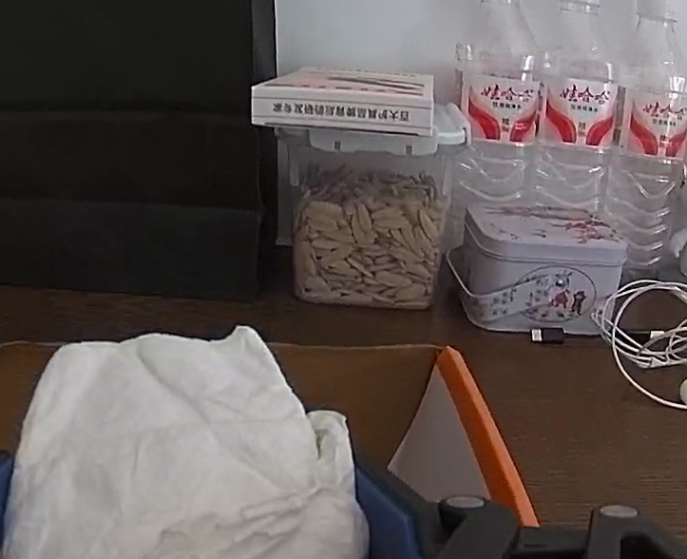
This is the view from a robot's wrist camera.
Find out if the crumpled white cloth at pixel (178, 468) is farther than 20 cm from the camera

no

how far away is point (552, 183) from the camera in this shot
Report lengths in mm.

~505 mm

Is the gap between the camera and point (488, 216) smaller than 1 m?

yes

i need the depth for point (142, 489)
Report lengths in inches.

~4.6 in

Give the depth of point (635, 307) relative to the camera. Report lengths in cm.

~47.9 cm

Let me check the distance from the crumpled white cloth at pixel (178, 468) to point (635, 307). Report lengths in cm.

~43.1 cm

